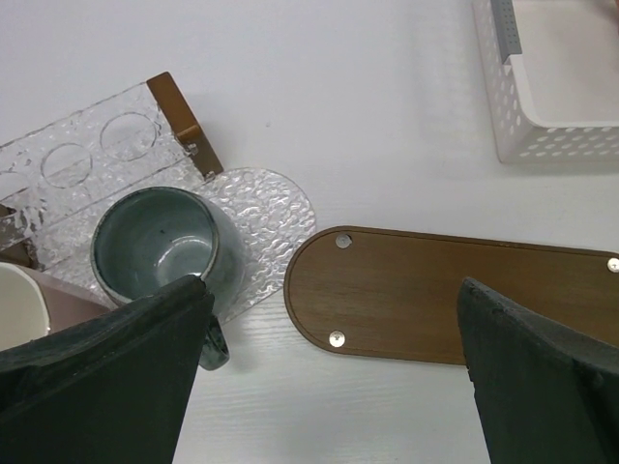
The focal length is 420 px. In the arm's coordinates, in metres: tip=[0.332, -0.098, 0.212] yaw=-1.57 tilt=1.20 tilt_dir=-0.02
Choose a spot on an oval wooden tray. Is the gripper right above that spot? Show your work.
Oval wooden tray: at (370, 290)
Where the gripper would land: (330, 329)
Error right in the image ~ 0.031 m
Error up in the image ~ 0.030 m
Image right, in the arm's axes = (cos(yaw), sin(yaw)) = (cos(-1.57), sin(-1.57)) = (0.001, -1.000)
Image up, in the arm's axes = (-sin(yaw), cos(yaw)) = (1.000, 0.001)
Move = error right * image right + error up * image up = 0.031 * (0.001, -1.000) + 0.030 * (1.000, 0.001) = (0.030, -0.031) m
New position = tip + move = (0.332, -0.098) + (0.030, -0.031) = (0.362, -0.129) m
Distance to move = sqrt(0.030**2 + (-0.031)**2) = 0.043 m
Lined up (within 0.02 m)? 0.043 >= 0.02, so no
